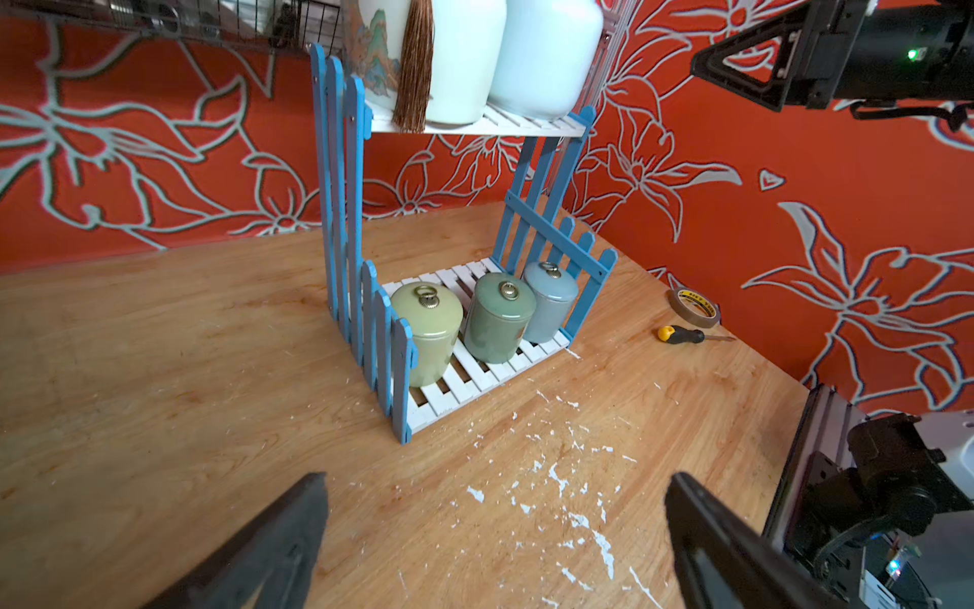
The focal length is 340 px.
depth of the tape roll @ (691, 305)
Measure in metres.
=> Approximately 0.732 m.
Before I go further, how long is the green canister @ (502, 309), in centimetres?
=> Looks like 11.0 cm.
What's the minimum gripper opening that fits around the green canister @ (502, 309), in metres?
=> About 0.069 m.
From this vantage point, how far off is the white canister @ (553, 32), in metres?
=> 0.305 m from the camera.
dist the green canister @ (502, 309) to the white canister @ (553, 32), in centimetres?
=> Close to 25.9 cm.
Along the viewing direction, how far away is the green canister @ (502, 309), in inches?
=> The green canister @ (502, 309) sits about 15.9 in away.
